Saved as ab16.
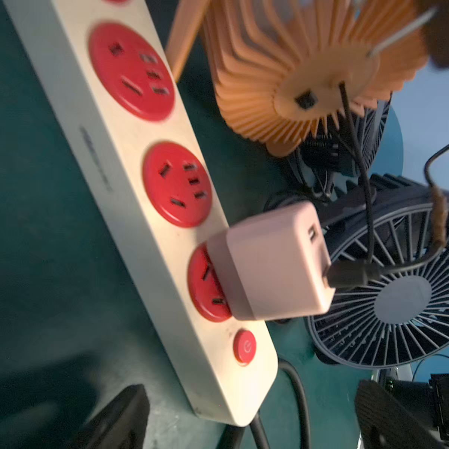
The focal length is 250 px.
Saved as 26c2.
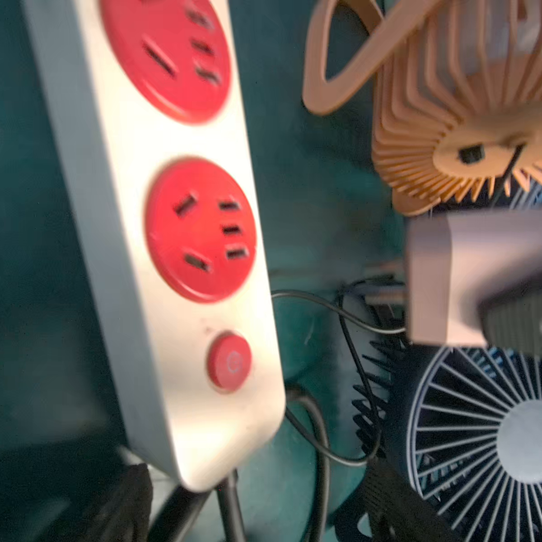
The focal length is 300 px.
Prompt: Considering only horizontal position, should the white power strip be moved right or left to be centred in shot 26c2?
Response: Right

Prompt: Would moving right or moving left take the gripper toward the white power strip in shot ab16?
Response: Left

